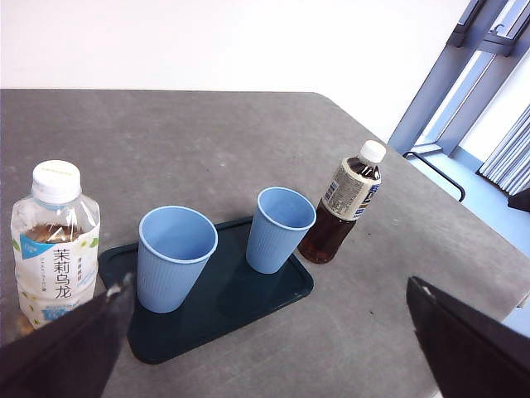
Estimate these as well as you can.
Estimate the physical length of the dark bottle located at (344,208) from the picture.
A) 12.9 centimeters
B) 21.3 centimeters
B
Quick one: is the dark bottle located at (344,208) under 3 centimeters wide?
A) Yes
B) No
B
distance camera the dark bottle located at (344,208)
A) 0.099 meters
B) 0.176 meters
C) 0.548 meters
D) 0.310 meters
C
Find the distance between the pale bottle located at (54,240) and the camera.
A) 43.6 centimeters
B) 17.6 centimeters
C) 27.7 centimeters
C
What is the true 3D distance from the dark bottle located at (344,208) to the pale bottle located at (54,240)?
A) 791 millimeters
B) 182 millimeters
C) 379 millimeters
C
